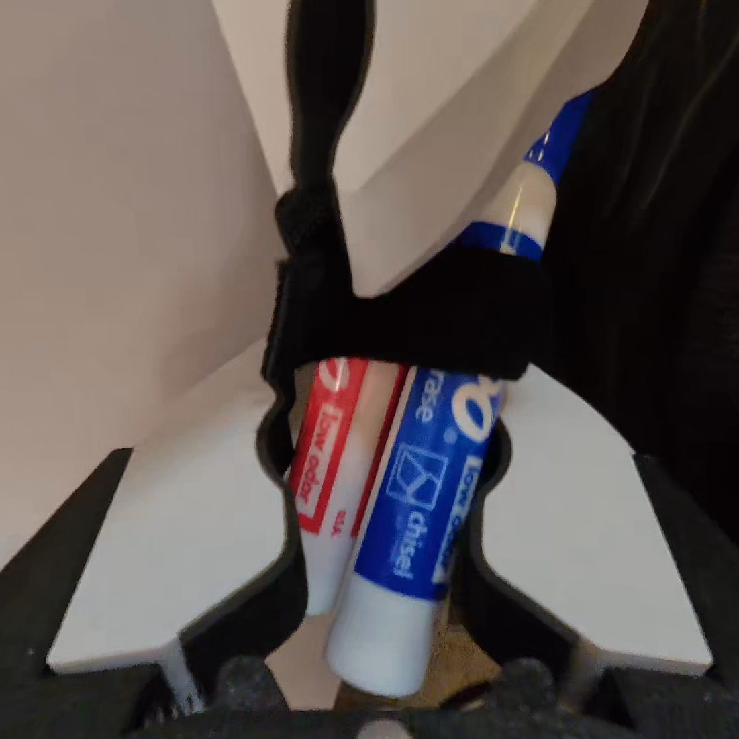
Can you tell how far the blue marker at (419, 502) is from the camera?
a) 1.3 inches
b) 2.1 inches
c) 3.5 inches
c)
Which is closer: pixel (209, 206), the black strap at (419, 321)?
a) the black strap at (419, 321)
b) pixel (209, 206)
a)
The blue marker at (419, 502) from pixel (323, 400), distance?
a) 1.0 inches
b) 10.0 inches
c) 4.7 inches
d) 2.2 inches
a)
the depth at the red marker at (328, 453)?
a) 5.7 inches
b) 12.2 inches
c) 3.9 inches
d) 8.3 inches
c)
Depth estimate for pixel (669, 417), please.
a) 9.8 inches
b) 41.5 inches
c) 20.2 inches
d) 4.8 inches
a)
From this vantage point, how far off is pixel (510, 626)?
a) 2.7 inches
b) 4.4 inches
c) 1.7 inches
a)
